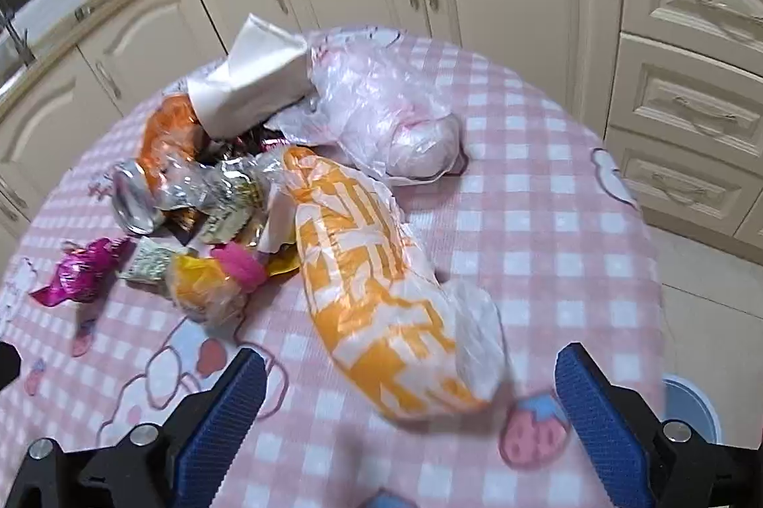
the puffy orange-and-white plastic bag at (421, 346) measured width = 5.3 centimeters
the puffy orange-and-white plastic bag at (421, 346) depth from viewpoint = 12.5 centimeters
